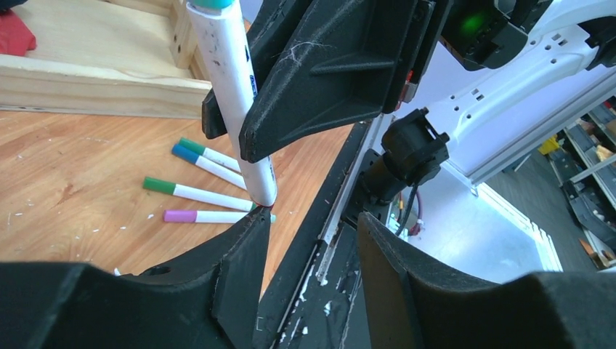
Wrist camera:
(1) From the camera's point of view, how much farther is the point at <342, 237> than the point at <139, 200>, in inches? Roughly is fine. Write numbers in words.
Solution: five inches
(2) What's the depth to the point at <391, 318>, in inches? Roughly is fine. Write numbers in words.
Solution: three inches
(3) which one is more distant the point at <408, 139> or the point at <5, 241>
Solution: the point at <408, 139>
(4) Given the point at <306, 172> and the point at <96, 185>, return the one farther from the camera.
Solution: the point at <306, 172>
